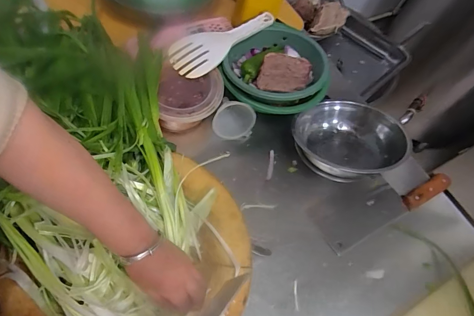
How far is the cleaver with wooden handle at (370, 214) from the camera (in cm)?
63.5
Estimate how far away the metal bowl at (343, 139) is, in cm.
62.0
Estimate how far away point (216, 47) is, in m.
0.645
